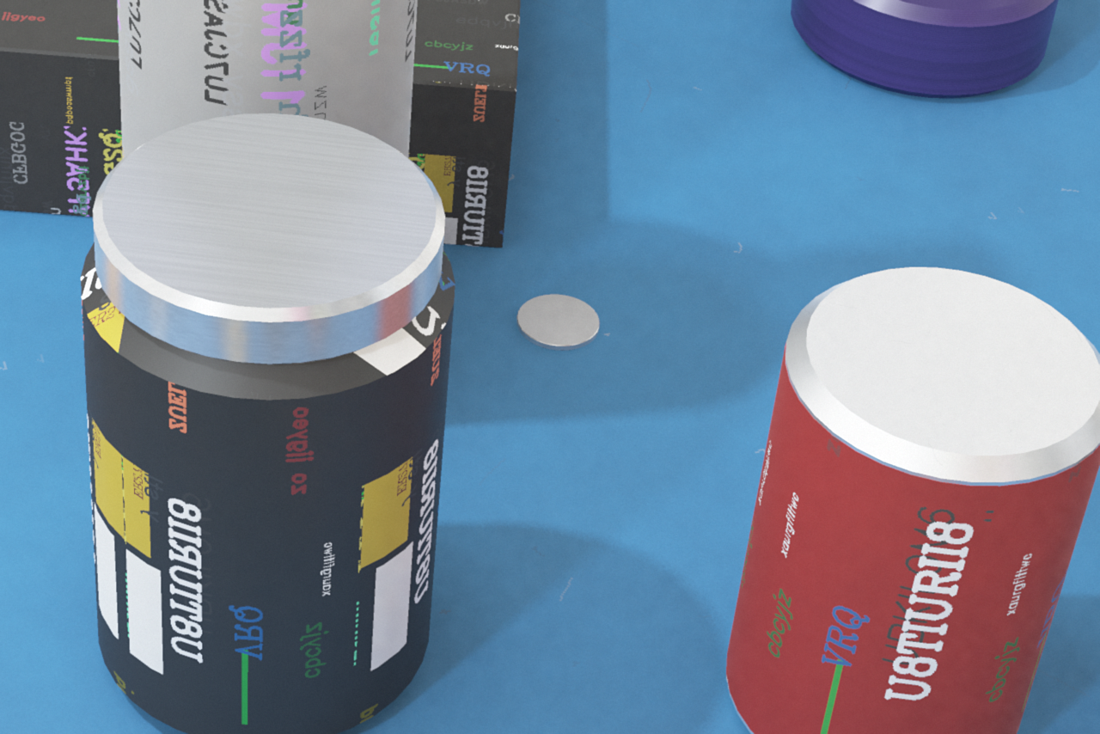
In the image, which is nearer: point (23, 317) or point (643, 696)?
point (643, 696)

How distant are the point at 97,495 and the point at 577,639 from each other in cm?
13.3

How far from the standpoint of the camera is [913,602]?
20.86 inches

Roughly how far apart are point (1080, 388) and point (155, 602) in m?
0.212

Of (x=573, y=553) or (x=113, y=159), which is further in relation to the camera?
(x=113, y=159)

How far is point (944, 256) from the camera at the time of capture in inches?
29.56

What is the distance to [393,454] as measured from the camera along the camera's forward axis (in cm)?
52.3

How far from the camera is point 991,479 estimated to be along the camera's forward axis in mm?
507

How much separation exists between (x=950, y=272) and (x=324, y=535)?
157mm

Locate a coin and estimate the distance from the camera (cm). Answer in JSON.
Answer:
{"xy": [558, 322], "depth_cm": 70.5}

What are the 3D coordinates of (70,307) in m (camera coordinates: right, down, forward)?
(-0.139, -0.017, 0.695)

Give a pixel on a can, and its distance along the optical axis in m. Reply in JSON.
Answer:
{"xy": [913, 508], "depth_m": 0.513}

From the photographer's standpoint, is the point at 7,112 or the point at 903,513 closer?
the point at 903,513

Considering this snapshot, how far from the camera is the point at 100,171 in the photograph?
717 millimetres

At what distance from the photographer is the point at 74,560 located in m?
0.615

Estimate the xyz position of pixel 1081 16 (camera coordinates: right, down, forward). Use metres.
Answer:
(0.194, -0.128, 0.874)

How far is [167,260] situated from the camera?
49.7cm

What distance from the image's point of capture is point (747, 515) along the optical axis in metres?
0.650

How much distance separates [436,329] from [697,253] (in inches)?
9.26
